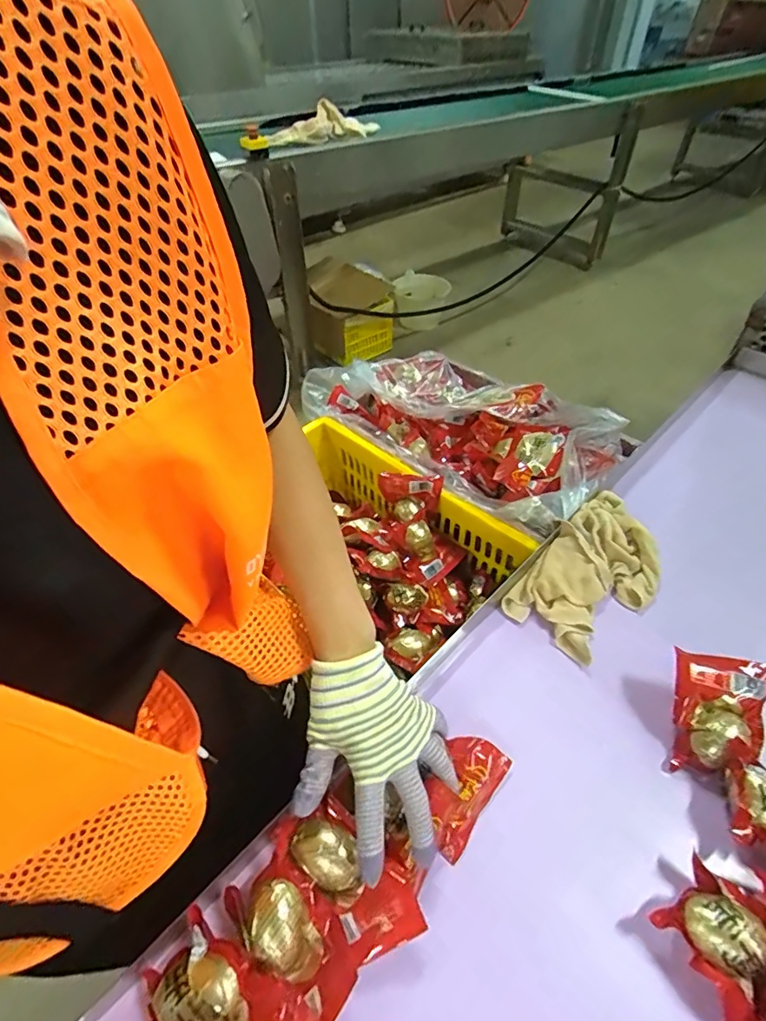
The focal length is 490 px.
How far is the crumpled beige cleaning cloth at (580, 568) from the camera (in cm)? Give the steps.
Opposite edges: (616, 494), (513, 621)
Actual size: about 19.4 cm
Size in the image = sqrt((616 - 513)^2 + (621 - 494)^2) = 164 px
Distance from the camera = focal length * actual size / size in the image = 490 * 19.4 / 164 = 58.0 cm
